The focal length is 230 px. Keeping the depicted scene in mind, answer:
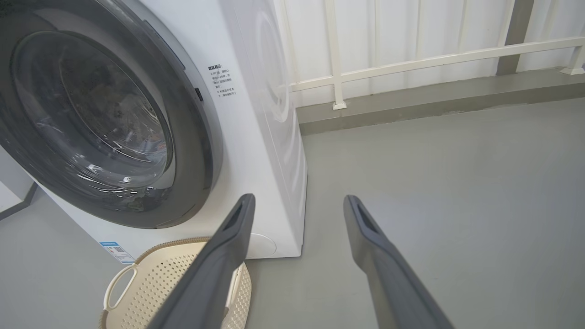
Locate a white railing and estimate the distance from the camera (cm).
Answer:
(411, 65), 106.5 cm

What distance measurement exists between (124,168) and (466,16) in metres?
1.417

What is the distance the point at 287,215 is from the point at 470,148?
78.5cm

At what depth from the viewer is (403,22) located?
1.011 metres

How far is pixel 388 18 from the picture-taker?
1.008 meters

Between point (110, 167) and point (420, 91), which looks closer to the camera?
point (110, 167)

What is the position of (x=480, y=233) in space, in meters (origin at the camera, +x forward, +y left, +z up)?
(0.537, -0.462, -0.173)

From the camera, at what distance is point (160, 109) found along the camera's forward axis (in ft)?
1.093

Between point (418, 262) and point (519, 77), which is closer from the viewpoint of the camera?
point (418, 262)

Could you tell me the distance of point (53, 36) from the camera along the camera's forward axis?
315mm

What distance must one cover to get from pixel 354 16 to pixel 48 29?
107.1cm

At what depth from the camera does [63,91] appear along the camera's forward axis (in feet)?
1.443

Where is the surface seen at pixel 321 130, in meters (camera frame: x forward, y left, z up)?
(1.204, -0.155, 0.178)

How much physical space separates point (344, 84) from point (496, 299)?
110.4 centimetres

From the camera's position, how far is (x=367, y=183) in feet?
2.617

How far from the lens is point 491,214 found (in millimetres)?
575

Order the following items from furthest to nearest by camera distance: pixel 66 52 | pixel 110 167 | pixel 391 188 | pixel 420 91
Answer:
pixel 420 91
pixel 391 188
pixel 110 167
pixel 66 52

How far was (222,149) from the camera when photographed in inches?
15.70
